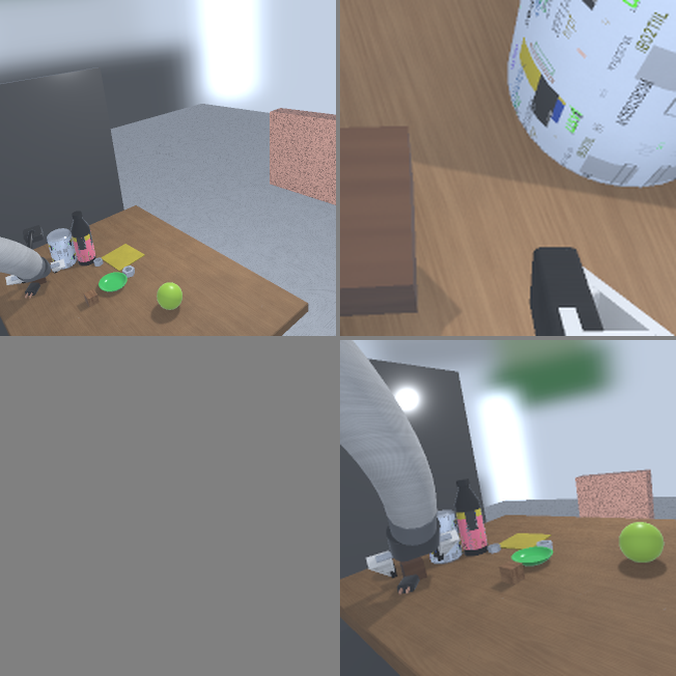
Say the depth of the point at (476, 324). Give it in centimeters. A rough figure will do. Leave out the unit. 17
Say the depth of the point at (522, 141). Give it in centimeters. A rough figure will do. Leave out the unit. 19
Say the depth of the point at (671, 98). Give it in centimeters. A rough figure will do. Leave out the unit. 14
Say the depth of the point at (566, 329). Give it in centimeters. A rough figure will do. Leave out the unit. 11
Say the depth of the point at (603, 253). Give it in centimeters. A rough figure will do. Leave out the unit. 18
